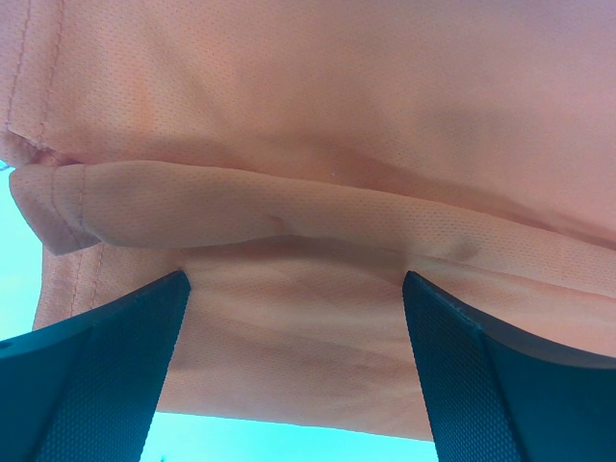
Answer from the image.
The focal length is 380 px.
less depth (point 178,394 vs the cloth at 318,173) - The cloth at 318,173.
point 172,387 distance from viewpoint - 16.1 cm.
line length point 454,116 to the cloth at 318,173 - 5.2 cm.
